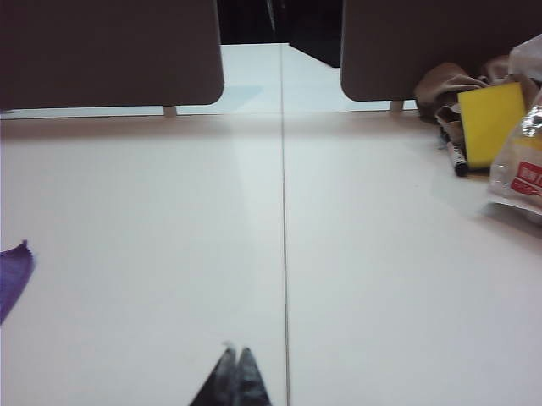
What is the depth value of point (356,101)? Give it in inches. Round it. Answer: About 27 inches
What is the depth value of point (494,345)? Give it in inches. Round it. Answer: About 10 inches
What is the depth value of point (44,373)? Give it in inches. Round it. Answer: About 10 inches
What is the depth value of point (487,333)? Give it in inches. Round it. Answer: About 11 inches
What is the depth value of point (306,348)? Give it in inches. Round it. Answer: About 10 inches
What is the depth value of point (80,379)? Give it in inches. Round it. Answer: About 10 inches
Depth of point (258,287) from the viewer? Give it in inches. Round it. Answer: About 12 inches
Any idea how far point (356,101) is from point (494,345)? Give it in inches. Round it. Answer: About 20 inches
